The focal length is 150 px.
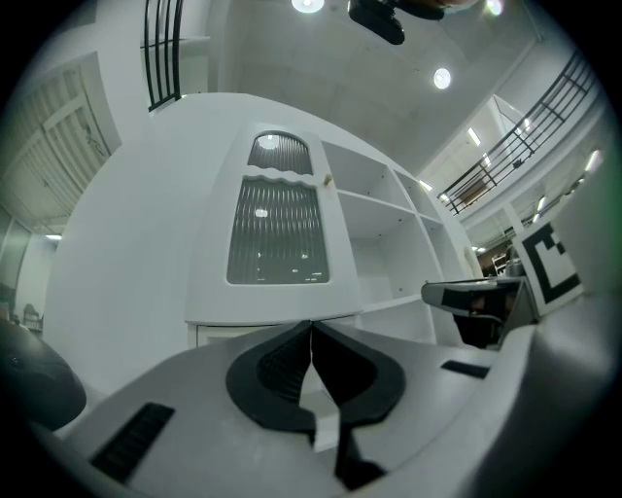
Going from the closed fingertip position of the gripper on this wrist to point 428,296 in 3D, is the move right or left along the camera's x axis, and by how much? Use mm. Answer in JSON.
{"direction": "right", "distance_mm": 135}

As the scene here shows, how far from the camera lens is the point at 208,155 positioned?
650 mm

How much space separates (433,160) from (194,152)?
650.3 cm

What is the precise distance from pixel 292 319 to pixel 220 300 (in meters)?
0.112

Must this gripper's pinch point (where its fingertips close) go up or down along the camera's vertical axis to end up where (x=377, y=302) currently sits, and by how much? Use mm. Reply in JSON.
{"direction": "down", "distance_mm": 181}

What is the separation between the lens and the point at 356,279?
278 mm

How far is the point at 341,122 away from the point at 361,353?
5412 mm

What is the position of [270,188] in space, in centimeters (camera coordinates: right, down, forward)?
(-9.1, -13.8, 32.0)

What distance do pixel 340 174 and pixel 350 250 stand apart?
55.5 centimetres

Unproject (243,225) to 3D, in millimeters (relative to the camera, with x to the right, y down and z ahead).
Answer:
(-125, -43, 260)

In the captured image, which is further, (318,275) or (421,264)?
(421,264)

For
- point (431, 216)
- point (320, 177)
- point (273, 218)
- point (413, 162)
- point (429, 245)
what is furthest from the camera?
point (413, 162)

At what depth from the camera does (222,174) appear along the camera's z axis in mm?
285

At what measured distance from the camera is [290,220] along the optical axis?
0.300 metres

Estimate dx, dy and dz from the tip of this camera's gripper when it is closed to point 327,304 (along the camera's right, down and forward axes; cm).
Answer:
(2.0, 4.3, 12.7)

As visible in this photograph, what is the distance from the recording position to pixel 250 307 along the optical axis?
0.653 feet

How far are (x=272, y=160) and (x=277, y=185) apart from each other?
101 millimetres

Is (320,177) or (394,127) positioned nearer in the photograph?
(320,177)

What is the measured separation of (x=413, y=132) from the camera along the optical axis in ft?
11.939

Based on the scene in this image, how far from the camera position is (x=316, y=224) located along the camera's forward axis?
31.5 centimetres

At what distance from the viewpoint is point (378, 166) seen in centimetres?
66.7

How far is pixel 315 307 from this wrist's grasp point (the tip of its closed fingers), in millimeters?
127

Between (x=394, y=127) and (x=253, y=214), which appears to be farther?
(x=394, y=127)

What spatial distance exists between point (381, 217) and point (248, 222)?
49.2 cm

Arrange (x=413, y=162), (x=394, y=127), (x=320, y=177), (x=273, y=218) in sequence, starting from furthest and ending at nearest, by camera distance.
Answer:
(x=413, y=162), (x=394, y=127), (x=320, y=177), (x=273, y=218)

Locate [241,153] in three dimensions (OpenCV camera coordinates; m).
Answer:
(-0.185, -0.256, 0.336)

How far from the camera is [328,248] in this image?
11.43 inches
